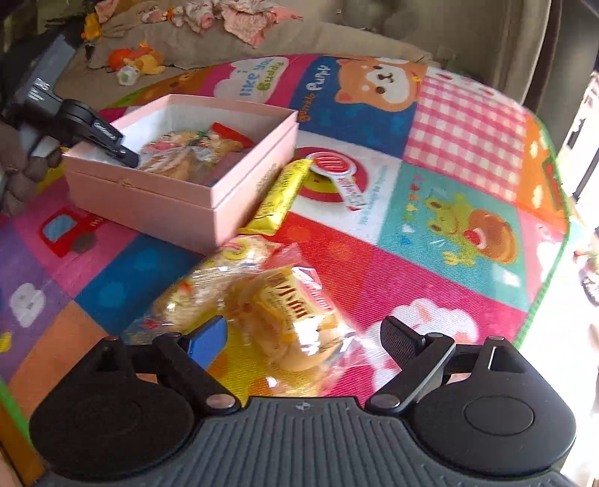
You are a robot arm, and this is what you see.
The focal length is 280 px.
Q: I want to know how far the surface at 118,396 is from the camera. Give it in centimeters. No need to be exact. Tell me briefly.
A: From the lens, the surface at 118,396 is about 5cm away.
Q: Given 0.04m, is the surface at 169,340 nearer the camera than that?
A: No
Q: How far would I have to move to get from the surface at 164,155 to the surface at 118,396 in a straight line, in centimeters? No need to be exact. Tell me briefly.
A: Taking depth into account, the surface at 164,155 and the surface at 118,396 are 27cm apart.
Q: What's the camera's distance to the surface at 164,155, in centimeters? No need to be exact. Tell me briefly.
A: The surface at 164,155 sits 26cm from the camera.
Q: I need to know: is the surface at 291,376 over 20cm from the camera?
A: No
